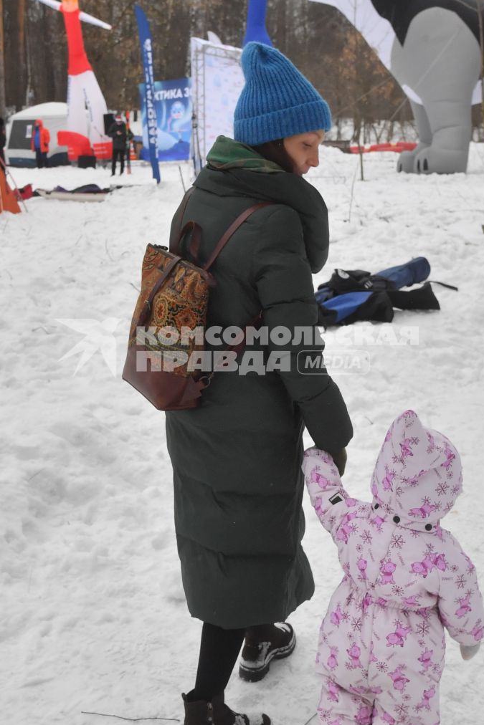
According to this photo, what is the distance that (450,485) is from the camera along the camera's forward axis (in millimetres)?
1659

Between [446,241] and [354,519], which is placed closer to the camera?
[354,519]

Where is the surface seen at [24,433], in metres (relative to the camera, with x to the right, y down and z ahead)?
(-0.99, 0.32, 3.51)

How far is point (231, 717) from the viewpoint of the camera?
1.98 m

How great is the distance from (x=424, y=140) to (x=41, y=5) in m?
22.5

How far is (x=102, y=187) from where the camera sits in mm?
12130

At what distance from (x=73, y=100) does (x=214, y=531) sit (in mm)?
17349

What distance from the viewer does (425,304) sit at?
536 cm

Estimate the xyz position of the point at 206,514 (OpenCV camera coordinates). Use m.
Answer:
(-0.09, 0.37, 1.87)

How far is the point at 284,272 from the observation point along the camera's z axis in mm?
1712

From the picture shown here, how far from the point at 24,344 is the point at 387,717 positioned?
3.36m

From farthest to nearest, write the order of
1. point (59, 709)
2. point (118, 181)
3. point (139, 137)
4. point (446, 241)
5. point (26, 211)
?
point (139, 137) > point (118, 181) > point (26, 211) > point (446, 241) > point (59, 709)

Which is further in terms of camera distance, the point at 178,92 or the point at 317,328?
the point at 178,92

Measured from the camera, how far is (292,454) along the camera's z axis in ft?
6.26

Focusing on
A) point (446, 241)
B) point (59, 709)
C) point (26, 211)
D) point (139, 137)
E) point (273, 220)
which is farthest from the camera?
point (139, 137)

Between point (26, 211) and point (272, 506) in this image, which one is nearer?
point (272, 506)

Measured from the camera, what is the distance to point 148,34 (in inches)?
487

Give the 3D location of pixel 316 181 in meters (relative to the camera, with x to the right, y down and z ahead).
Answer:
(1.00, -2.44, 10.30)

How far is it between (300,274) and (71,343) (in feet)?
10.6

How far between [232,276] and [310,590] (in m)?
0.90

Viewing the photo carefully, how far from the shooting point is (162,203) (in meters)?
9.90

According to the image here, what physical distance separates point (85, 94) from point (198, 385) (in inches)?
674

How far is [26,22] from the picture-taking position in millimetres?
29547
